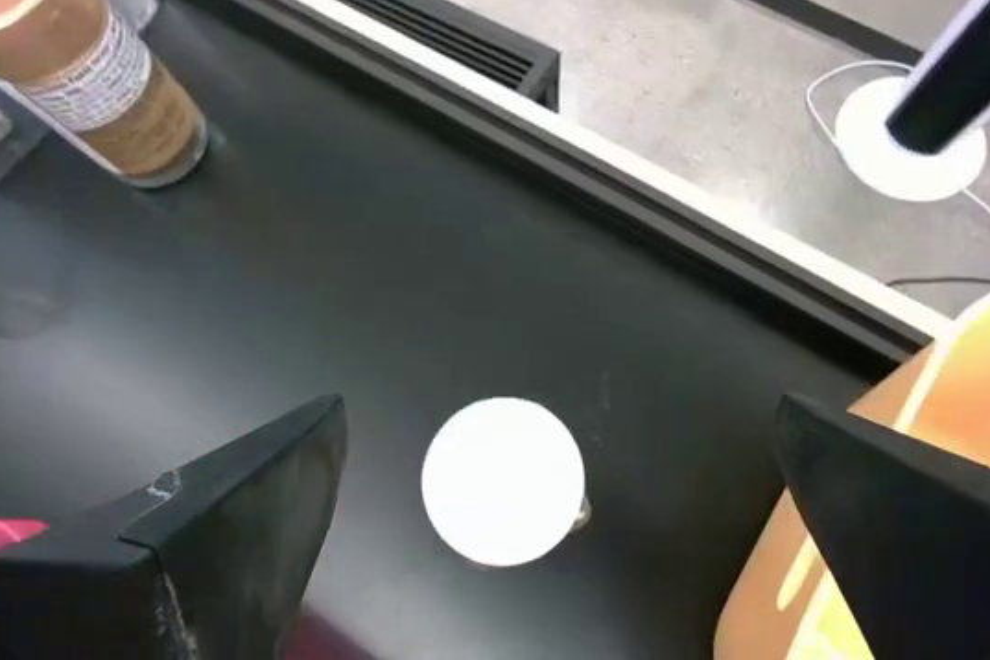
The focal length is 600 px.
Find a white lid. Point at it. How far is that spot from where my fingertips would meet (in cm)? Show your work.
Where the fingertips would meet: at (578, 425), depth ≈ 10.9 cm
White lid: at (506, 480), depth ≈ 16.9 cm
Ahead = object depth - fingertip depth = 16.9 - 10.9 = 6.0 cm
Right of the fingertips ≈ -1.4 cm
Down from the fingertips ≈ 2.6 cm
Distance = sqrt(ahead^2 + right^2 + down^2) = sqrt(6.0^2 + (-1.4)^2 + 2.6^2) = 6.7 cm
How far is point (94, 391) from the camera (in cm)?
29.6
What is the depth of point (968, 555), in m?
0.07
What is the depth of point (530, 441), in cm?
17.0
